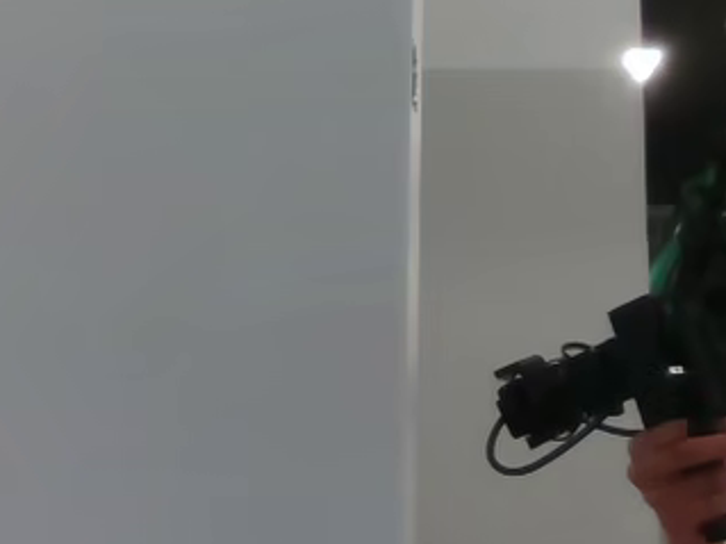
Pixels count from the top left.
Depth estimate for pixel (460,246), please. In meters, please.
2.05 meters
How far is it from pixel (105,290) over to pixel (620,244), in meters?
1.27 meters
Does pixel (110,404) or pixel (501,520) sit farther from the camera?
pixel (501,520)
